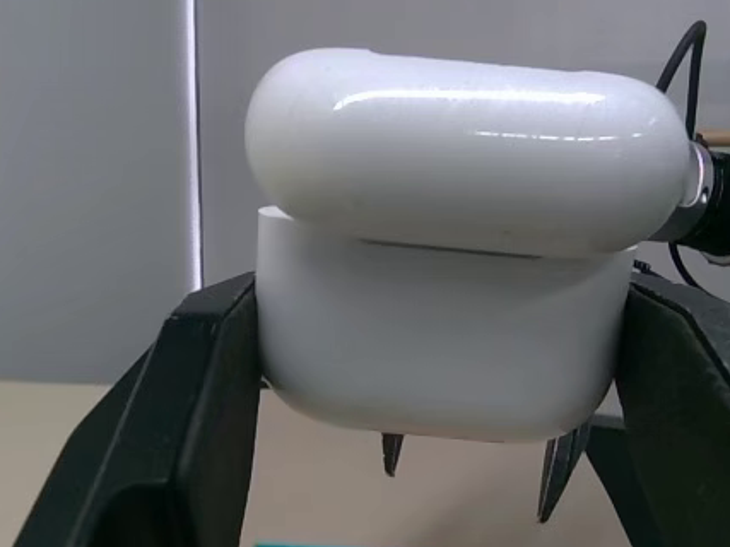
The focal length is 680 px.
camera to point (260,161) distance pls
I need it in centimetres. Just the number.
7.6

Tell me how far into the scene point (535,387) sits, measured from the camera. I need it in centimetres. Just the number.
8.8

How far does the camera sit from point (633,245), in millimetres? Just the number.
83

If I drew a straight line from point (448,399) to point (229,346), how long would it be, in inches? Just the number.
1.2

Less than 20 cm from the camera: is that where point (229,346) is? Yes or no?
yes

